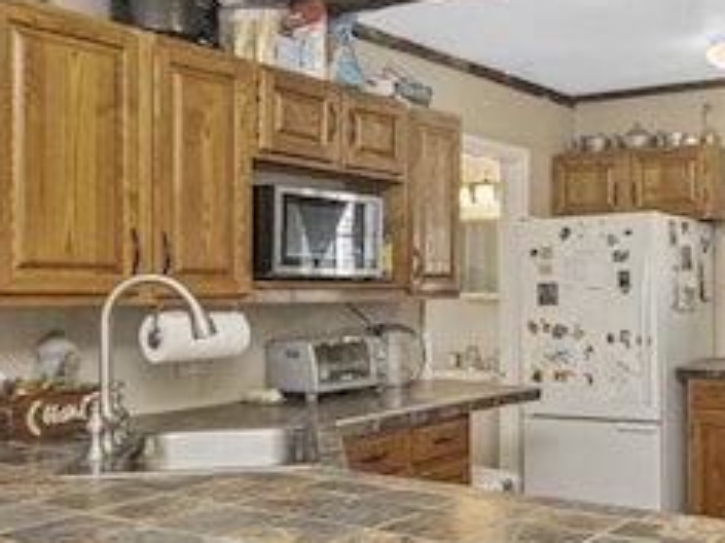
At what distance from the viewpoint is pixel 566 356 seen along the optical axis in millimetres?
4809

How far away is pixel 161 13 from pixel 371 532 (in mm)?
1951

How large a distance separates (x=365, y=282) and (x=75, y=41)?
55.6 inches

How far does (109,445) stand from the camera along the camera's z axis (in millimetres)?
2415

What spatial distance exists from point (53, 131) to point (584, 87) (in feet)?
11.2

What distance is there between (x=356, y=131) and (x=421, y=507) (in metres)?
2.14

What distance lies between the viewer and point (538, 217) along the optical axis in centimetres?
527

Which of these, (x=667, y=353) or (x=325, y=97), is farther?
(x=667, y=353)

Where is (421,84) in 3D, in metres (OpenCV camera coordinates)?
(0.29, -0.85, 4.55)

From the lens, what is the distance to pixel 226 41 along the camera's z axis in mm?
3375

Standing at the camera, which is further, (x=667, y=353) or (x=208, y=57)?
(x=667, y=353)

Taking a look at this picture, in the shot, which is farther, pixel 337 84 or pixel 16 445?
pixel 337 84

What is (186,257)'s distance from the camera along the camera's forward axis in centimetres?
307

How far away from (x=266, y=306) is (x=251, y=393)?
13.5 inches

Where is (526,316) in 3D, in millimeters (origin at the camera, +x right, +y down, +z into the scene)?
(849, 230, 4971)

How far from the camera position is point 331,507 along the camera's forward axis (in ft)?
6.02

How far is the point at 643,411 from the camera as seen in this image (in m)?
4.54

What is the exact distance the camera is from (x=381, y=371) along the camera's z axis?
3915mm

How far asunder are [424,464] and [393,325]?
857 millimetres

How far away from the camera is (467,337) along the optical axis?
4932mm

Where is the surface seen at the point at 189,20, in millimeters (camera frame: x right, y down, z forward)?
(-501, -755, 3105)

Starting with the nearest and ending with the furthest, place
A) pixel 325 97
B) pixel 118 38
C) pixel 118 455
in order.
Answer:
pixel 118 455
pixel 118 38
pixel 325 97

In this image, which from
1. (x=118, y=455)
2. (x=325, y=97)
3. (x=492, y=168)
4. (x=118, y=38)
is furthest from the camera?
(x=492, y=168)
